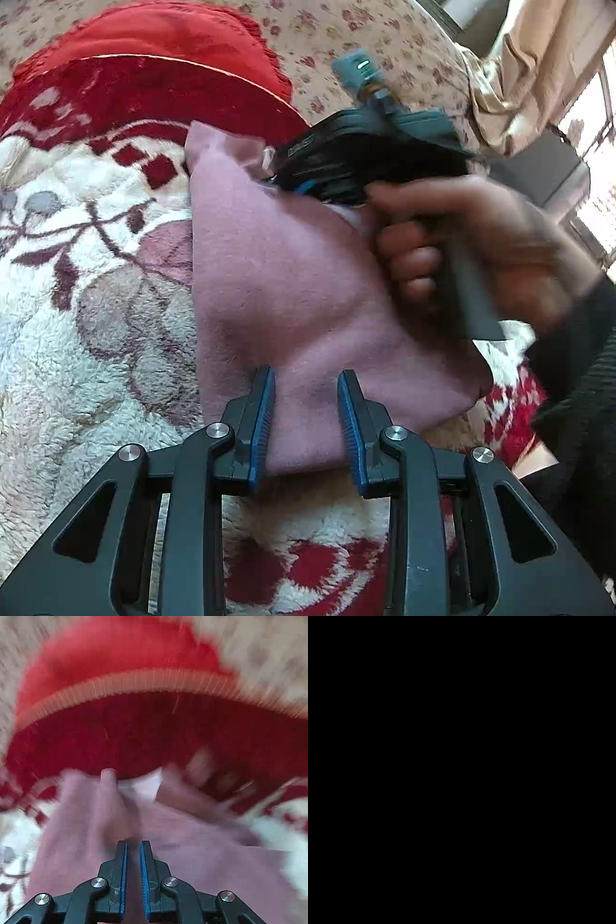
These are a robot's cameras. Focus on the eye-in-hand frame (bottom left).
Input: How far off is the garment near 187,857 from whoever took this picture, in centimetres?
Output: 12.1
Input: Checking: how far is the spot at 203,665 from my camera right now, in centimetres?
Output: 16.5
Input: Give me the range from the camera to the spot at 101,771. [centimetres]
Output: 15.9
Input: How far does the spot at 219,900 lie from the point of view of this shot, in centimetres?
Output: 5.9
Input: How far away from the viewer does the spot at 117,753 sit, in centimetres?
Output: 15.5
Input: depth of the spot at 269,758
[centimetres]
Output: 15.9
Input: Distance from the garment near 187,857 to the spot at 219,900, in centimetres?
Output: 6.2
